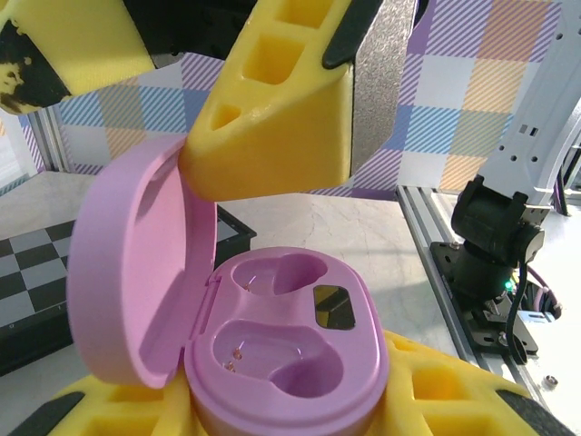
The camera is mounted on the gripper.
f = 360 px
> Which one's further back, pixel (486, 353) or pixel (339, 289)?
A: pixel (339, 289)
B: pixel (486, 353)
B
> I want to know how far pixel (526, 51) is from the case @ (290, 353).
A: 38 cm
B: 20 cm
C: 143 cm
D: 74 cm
D
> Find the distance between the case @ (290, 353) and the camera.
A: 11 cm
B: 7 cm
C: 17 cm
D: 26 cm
B
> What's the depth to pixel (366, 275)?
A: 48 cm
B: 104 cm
A
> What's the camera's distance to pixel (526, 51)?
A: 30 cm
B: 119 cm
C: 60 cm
C
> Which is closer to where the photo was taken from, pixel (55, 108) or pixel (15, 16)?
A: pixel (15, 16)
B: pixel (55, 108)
A
